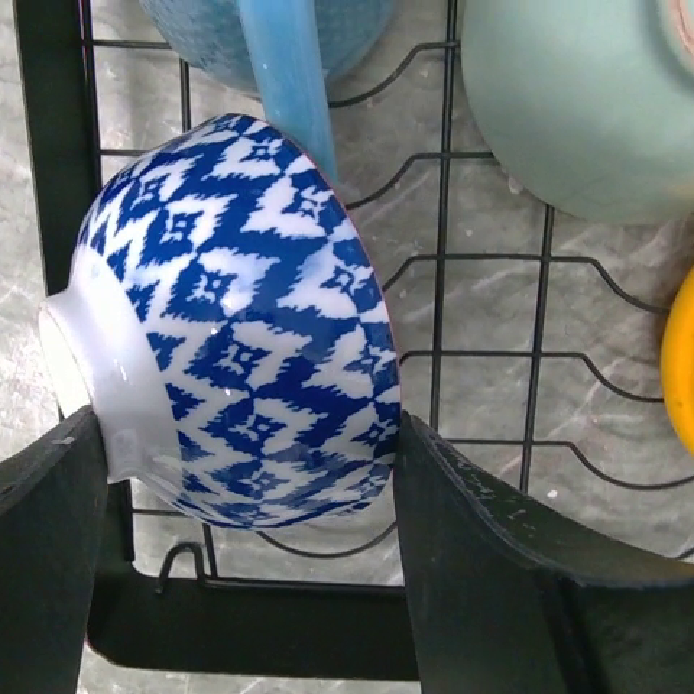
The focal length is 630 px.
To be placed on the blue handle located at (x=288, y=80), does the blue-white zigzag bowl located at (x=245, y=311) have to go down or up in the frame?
Up
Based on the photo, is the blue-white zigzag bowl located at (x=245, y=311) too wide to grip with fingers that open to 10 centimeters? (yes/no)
No
